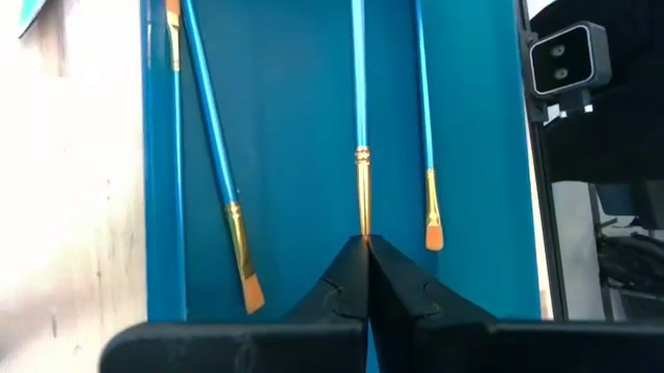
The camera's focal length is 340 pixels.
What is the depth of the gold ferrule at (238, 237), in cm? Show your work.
Real size ≈ 3.9 cm
Edge pixels: (231, 203), (248, 277)
Apparent size = √((248 − 231)² + (277 − 203)²) = 76 px
Distance from the camera = focal length × real size ÷ apparent size = 340 × 3.9 ÷ 76 = 17.4 cm
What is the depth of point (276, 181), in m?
0.189
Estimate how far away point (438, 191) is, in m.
0.232
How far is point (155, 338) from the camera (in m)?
0.035
